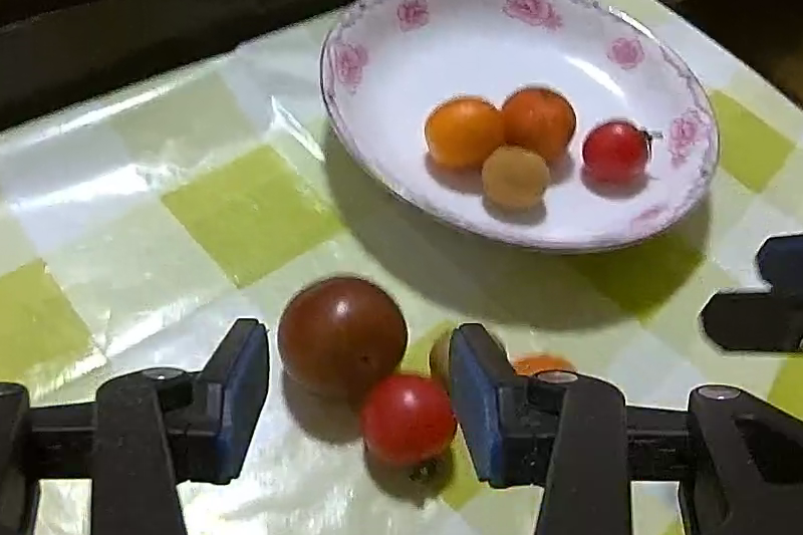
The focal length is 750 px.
What's the z-distance of the dark brown-red tomato at (341, 337) from the camera? A rough figure will do. Don't use digits. Answer: twenty-two centimetres
What's the z-distance of the small red tomato at (407, 418) from the camera? A rough figure will do. Don't use digits. Answer: twenty-one centimetres
Between the dark brown-red tomato at (341, 337) and the small red tomato at (407, 418), how far is it? A rough figure will do. Don't use digits. Answer: three centimetres
Estimate the dark brown-red tomato at (341, 337)'s real width, not how big it looks in the image. A rough figure will do. Don't use digits. Answer: four centimetres
